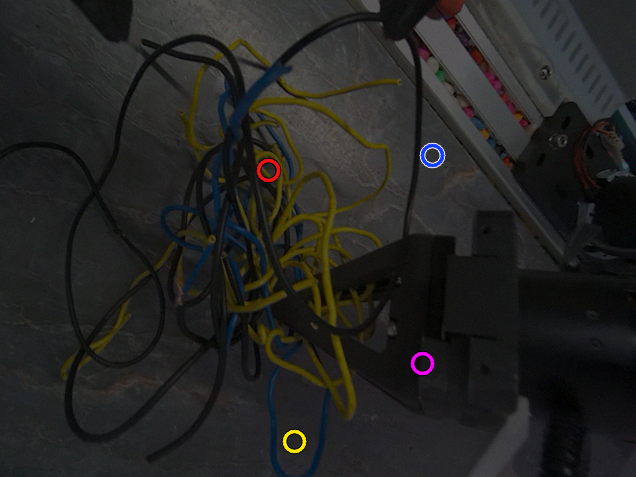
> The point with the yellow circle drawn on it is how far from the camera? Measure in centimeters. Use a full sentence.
The scene depth at the point with the yellow circle drawn on it is 28.1 centimeters.
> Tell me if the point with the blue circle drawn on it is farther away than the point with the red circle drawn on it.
Yep
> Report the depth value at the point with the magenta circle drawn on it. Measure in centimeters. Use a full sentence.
In camera coordinates, the point with the magenta circle drawn on it has a depth of 14.3 centimeters.
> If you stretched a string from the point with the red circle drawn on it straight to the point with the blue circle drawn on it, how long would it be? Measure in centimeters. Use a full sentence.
Measured point to point, the point with the red circle drawn on it and the point with the blue circle drawn on it are 13.1 centimeters apart.
